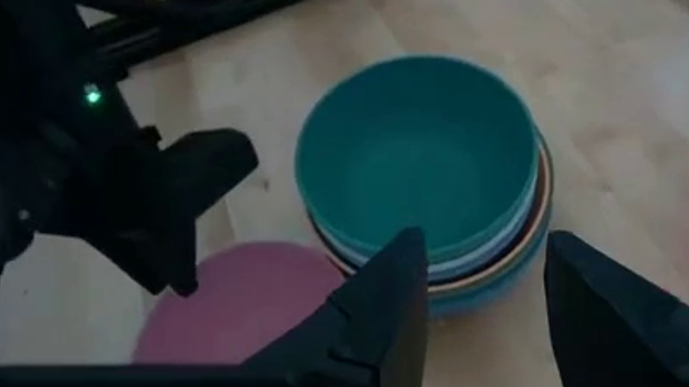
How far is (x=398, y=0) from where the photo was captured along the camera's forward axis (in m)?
0.64

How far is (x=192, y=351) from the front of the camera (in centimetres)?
41.0

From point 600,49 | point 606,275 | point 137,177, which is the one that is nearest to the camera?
point 606,275

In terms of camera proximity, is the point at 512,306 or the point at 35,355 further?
the point at 35,355

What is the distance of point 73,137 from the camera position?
313 mm

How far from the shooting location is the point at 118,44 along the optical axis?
0.68 meters

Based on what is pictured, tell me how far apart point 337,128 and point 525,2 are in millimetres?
337

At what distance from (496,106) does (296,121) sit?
0.26 metres

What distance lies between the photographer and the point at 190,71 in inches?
25.29

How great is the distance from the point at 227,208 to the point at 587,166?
1.047 ft

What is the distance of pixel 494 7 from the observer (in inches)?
23.31

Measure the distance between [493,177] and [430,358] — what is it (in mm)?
141

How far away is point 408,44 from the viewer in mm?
590

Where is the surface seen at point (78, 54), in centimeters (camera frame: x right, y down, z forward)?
(-13.8, -7.4, 31.3)

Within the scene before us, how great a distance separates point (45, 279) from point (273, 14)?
0.36m

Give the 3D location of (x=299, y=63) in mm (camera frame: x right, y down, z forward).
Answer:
(-47, -141, 611)

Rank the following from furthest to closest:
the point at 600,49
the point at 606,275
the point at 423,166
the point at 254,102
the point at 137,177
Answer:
the point at 254,102 > the point at 600,49 > the point at 423,166 > the point at 137,177 > the point at 606,275

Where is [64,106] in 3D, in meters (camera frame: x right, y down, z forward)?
(-0.142, -0.045, 0.308)

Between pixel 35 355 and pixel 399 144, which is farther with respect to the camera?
pixel 35 355

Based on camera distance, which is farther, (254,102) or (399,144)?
(254,102)

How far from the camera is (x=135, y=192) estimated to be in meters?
0.32

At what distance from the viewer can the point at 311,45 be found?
2.040ft

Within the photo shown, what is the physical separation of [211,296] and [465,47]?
0.35m
